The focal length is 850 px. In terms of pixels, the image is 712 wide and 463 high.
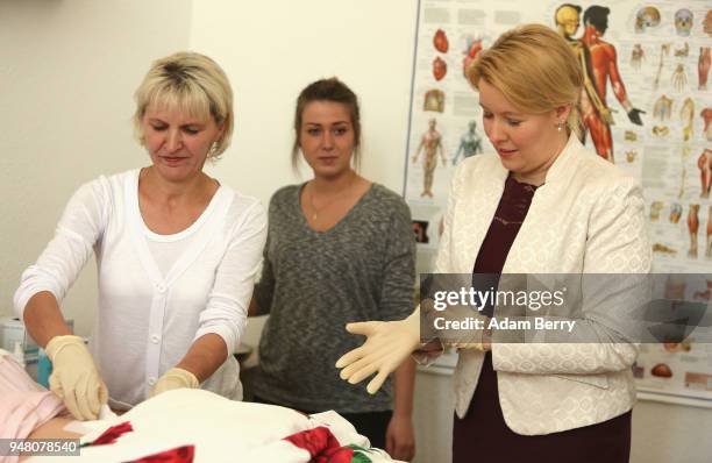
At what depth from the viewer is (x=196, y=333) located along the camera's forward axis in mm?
1567

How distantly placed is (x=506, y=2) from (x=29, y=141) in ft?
4.60

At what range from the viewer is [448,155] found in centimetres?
257

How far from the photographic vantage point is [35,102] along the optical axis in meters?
2.13

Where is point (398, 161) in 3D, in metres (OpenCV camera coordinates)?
(0.13, -0.22, 2.62)

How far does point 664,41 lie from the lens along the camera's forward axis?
2.40 m

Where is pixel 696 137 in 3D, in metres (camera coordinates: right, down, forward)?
(0.97, -0.27, 2.40)

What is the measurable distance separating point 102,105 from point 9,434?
135 cm

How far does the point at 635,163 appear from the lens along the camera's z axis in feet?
8.03

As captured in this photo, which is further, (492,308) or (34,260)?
(34,260)

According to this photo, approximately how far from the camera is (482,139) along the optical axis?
100 inches

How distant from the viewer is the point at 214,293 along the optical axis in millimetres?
1541

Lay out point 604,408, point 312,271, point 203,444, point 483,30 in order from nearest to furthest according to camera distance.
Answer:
point 203,444 → point 604,408 → point 312,271 → point 483,30

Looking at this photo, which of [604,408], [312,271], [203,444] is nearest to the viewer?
[203,444]

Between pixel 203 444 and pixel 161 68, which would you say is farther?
pixel 161 68

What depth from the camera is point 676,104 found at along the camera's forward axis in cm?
240

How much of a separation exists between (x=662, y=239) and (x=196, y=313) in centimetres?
148

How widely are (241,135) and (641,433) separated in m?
1.54

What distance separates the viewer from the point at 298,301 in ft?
6.93

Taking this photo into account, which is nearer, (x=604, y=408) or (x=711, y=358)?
(x=604, y=408)

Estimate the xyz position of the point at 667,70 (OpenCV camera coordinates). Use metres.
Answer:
(0.89, -0.46, 2.40)

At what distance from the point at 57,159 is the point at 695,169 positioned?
5.77 ft

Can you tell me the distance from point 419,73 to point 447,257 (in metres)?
1.05
